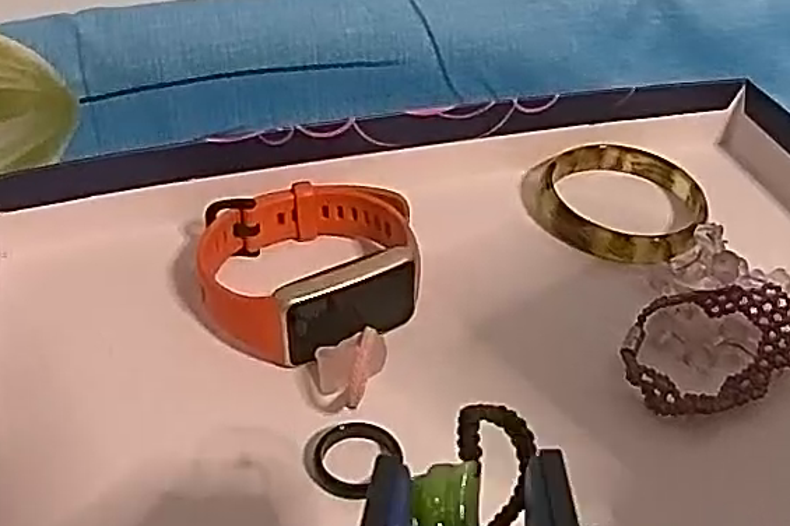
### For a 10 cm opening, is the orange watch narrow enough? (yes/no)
Yes

